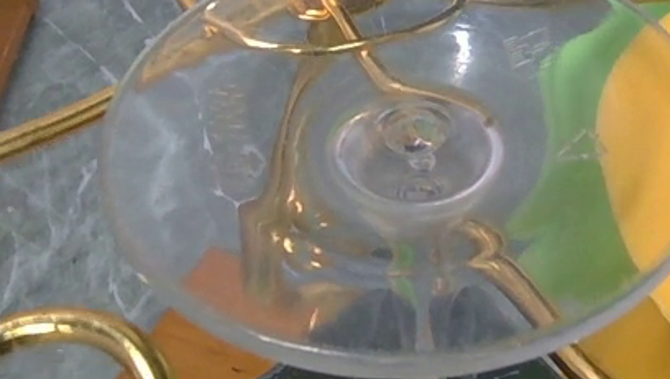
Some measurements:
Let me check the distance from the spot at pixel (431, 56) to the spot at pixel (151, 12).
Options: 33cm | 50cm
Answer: 50cm
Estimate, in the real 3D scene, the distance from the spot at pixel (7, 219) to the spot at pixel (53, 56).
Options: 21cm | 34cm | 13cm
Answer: 13cm
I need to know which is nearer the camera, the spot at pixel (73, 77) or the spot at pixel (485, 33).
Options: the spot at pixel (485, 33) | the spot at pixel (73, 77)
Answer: the spot at pixel (485, 33)
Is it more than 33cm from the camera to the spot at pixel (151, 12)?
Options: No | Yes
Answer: Yes
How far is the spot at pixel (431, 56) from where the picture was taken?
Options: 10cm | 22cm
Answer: 10cm
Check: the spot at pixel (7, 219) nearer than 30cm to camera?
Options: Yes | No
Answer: No
